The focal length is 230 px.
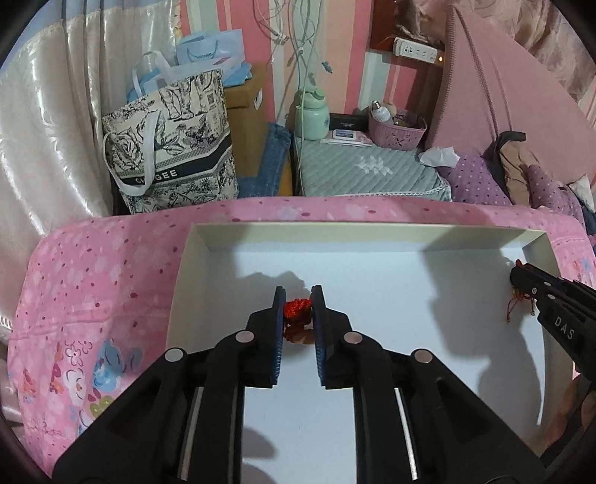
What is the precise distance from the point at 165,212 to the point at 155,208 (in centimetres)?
32.6

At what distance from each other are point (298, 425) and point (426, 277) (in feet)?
0.43

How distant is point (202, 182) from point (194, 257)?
314mm

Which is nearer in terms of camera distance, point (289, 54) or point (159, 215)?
point (159, 215)

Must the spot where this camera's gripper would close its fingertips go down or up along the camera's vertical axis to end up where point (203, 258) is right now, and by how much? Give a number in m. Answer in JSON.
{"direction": "up", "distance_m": 0.021}

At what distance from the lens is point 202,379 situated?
0.204 feet

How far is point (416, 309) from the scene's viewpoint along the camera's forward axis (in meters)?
0.14

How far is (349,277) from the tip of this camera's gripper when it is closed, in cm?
4.0

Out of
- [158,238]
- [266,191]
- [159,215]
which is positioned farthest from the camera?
[266,191]

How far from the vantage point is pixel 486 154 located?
626 mm

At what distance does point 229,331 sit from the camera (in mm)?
131

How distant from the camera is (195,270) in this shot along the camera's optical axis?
132 millimetres

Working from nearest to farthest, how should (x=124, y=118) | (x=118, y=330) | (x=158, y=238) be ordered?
(x=118, y=330) < (x=158, y=238) < (x=124, y=118)

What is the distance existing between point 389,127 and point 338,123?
180 mm

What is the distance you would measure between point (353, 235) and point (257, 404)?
121 mm

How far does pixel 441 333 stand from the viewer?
0.13m

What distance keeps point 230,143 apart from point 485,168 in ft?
2.74

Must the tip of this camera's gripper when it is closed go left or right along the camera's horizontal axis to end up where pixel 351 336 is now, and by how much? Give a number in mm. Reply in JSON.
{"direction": "right", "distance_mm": 20}

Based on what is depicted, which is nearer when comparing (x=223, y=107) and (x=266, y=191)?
(x=223, y=107)

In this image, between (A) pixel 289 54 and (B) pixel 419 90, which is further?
(B) pixel 419 90

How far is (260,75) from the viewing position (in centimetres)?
50.8

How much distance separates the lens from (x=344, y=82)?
62.2cm

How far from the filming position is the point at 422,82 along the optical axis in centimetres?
58.4

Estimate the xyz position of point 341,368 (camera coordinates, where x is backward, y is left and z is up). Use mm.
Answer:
(-66, -14, -43)

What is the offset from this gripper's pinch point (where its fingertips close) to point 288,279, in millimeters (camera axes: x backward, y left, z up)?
(-18, 6, 8)

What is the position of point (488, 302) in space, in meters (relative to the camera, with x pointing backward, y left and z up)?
(-0.136, -0.157, -0.054)

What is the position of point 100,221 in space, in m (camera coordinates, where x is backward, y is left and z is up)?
(-0.183, 0.217, 0.017)
